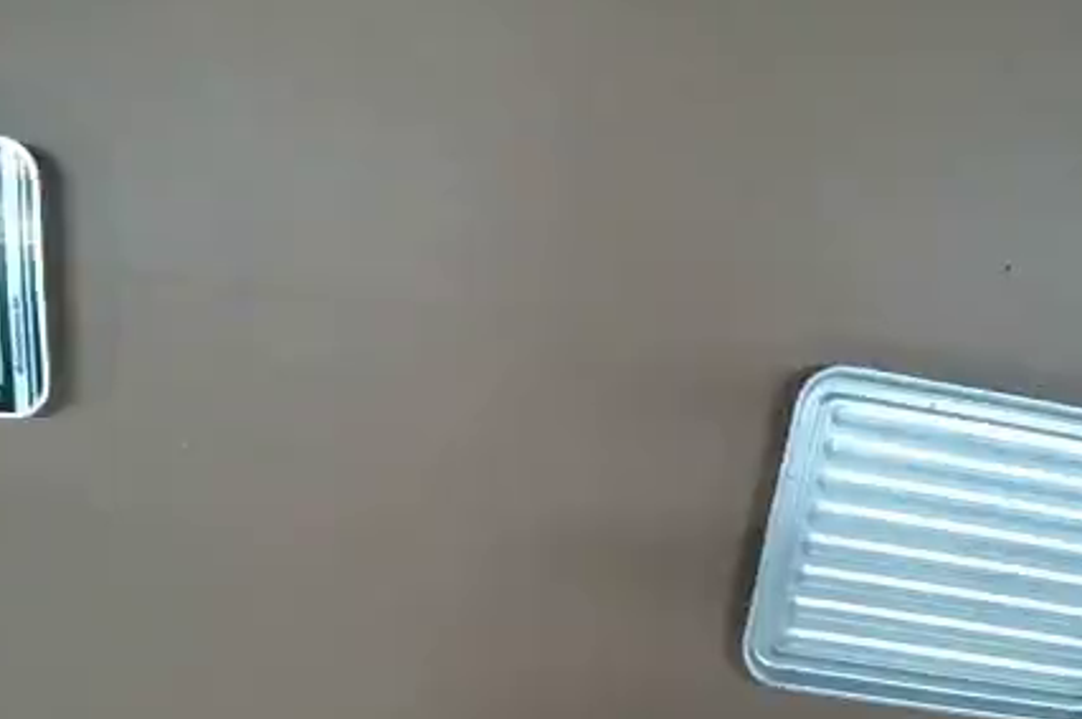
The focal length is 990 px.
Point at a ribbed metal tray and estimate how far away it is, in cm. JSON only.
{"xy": [974, 545], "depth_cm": 60.0}
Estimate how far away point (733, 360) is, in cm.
57.1
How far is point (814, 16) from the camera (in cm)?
53.6
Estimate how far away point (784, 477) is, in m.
0.575
